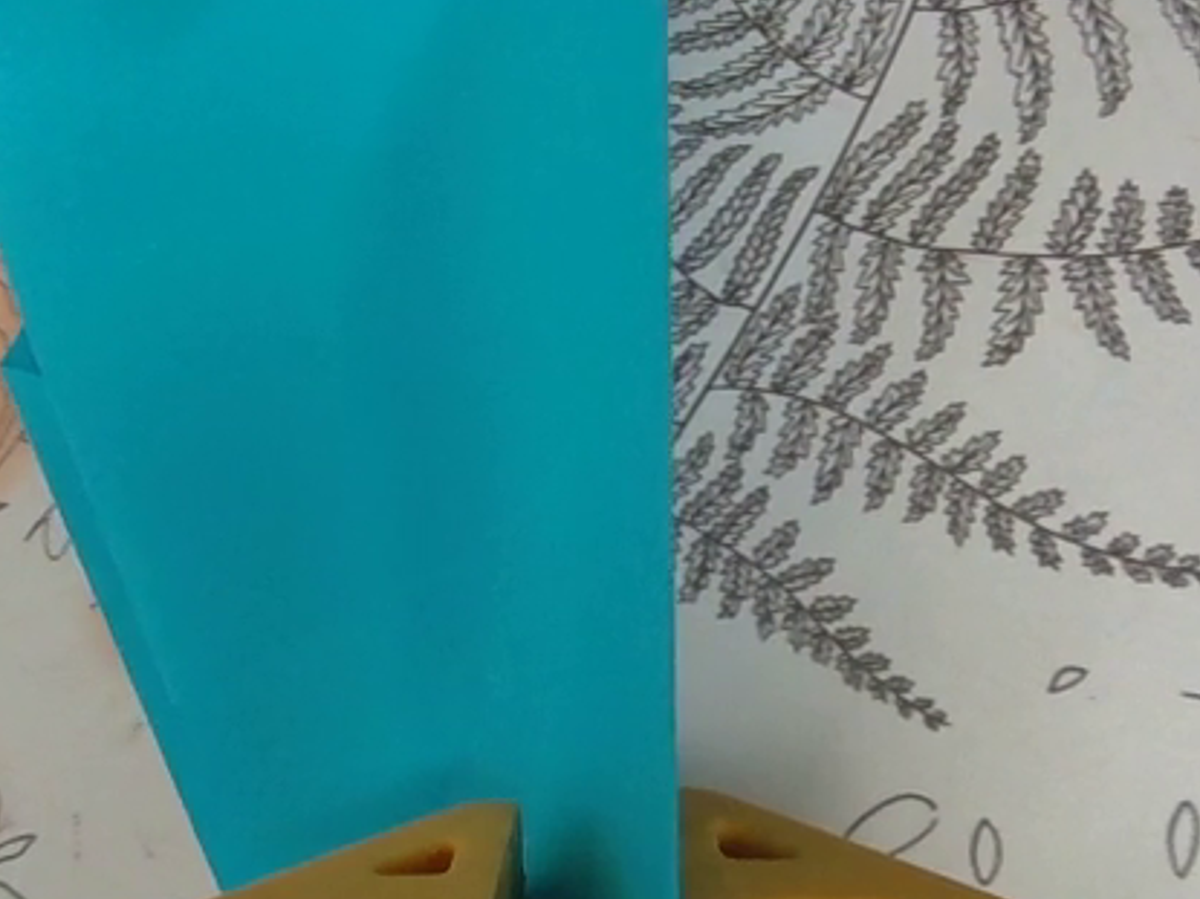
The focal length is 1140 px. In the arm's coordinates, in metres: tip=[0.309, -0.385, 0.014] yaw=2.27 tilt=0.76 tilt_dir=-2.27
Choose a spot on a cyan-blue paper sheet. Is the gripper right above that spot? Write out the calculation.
Cyan-blue paper sheet: at (296, 30)
Going straight down, the gripper lands at: (586, 852)
Offset right in the image ~ -0.030 m
Offset up in the image ~ 0.084 m
Image right, in the arm's axes = (cos(yaw), sin(yaw)) = (cos(2.27), sin(2.27)) = (-0.644, 0.765)
Image up, in the arm's axes = (-sin(yaw), cos(yaw)) = (-0.765, -0.644)
Move = offset right * image right + offset up * image up = -0.030 * (-0.644, 0.765) + 0.084 * (-0.765, -0.644) = (-0.045, -0.077) m
Target = tip + move = (0.309, -0.385) + (-0.045, -0.077) = (0.264, -0.462) m
Distance to move = sqrt((-0.045)**2 + (-0.077)**2) = 0.089 m
Lined up (within 0.02 m)? 0.089 >= 0.02, so no
